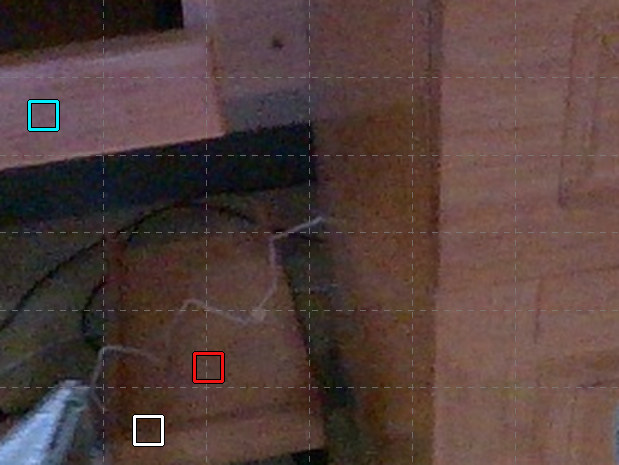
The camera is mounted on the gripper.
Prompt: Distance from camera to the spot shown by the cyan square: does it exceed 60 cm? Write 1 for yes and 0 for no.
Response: 0

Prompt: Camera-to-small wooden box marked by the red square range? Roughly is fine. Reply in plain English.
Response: Judging by eye, the small wooden box marked by the red square is 108 cm from the camera.

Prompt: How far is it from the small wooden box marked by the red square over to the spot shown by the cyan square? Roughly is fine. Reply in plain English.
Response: The direct distance between the small wooden box marked by the red square and the spot shown by the cyan square works out to 73 cm.

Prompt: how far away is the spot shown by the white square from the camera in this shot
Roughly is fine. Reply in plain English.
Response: From the lens, the spot shown by the white square is about 101 cm away.

